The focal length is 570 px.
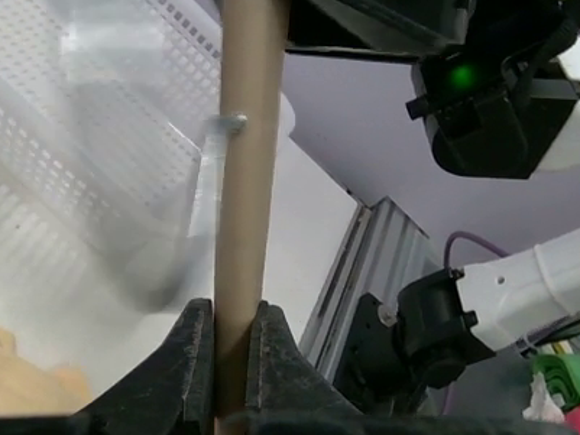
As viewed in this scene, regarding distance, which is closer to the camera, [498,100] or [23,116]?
[498,100]

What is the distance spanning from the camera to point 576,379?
76.3 cm

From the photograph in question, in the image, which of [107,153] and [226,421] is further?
[107,153]

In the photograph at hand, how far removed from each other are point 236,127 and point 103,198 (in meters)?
0.30

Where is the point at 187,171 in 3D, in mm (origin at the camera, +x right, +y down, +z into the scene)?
(-106, -47, 584)

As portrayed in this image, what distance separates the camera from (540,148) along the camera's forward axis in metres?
0.31

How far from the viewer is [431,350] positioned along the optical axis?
496mm

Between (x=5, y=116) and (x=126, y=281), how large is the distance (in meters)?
0.16

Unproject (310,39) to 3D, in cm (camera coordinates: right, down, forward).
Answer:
(0.5, -5.0, 16.2)

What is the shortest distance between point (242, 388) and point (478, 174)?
0.729 ft

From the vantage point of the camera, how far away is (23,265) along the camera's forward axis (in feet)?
1.35

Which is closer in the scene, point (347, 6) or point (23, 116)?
point (347, 6)

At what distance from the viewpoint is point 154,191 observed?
53.5 cm

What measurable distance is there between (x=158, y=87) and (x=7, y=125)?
227mm

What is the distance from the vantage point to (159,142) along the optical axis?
0.58 m

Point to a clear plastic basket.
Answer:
(68, 97)

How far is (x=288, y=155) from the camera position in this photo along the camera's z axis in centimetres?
72.7

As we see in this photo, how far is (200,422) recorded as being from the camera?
0.08 meters
